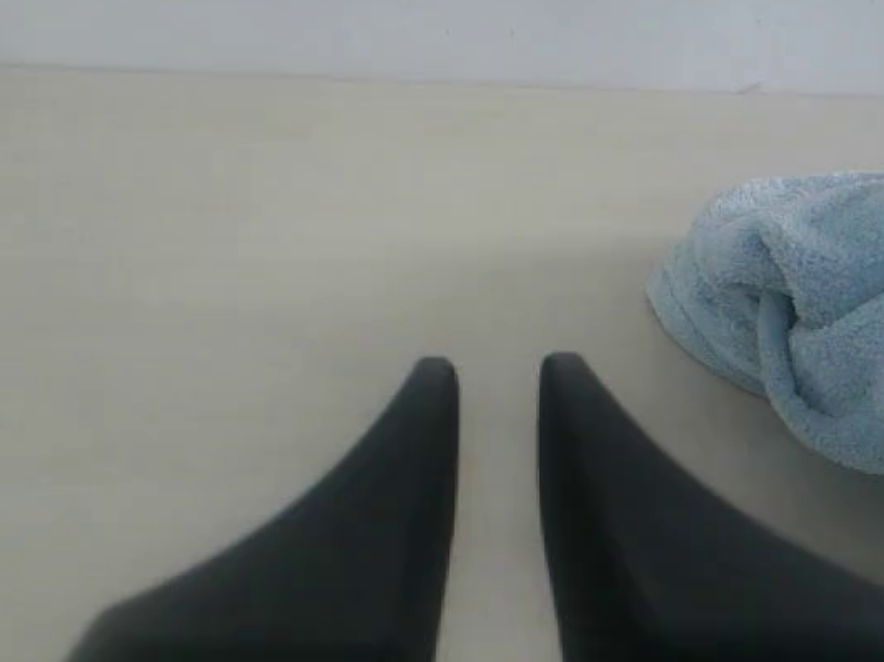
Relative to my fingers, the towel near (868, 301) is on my right.
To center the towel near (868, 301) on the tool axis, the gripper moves 151 mm to the right and 76 mm down.
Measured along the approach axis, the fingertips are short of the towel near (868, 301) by 211 mm.
